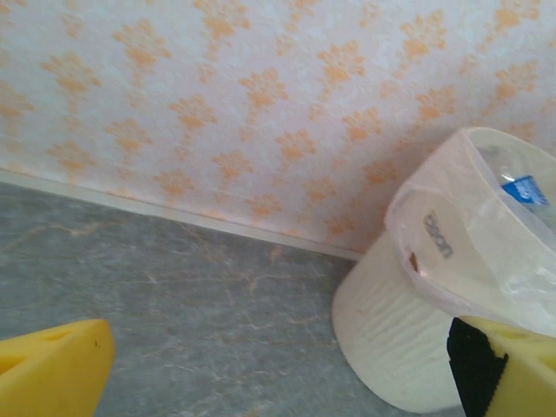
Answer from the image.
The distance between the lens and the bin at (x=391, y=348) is 39.8cm.
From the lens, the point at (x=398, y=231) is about 34.1cm away.
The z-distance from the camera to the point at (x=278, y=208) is 56.3cm.
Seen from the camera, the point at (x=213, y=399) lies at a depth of 37.3cm.
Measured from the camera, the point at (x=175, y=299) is 43.2cm away.
